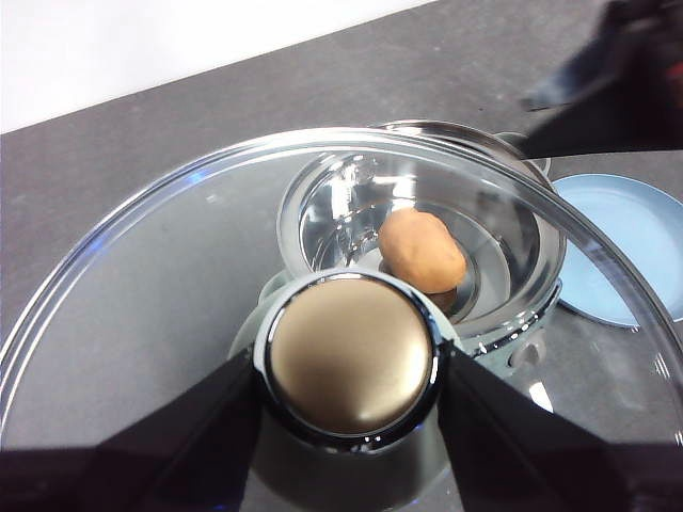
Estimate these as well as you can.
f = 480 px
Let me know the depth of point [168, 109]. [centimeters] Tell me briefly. The camera is separated from point [168, 109] by 75.2 centimeters.
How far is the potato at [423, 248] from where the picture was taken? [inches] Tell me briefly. Along the camera's viewing axis, the potato at [423, 248] is 17.6 inches out.
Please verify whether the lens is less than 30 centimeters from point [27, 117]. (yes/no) no
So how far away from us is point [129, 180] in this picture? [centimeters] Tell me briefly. Point [129, 180] appears at a camera distance of 66.0 centimeters.
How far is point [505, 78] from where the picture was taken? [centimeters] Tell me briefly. The distance from the camera to point [505, 78] is 73.9 centimeters.
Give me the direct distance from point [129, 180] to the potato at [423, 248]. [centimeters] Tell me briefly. The 3D distance between point [129, 180] and the potato at [423, 248] comes to 43.4 centimeters.
